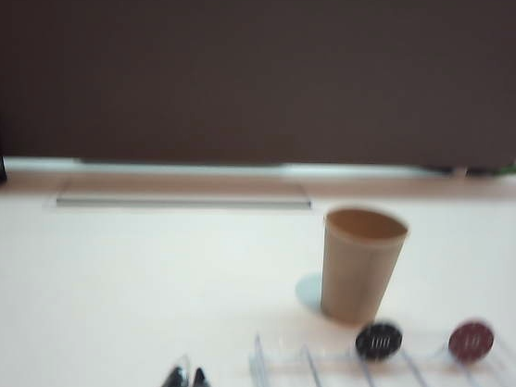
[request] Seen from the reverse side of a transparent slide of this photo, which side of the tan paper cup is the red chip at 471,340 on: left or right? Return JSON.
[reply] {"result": "left"}
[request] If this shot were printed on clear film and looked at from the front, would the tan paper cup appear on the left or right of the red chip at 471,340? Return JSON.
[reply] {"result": "left"}
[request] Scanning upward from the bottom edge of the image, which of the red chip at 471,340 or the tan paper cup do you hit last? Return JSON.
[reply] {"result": "the tan paper cup"}
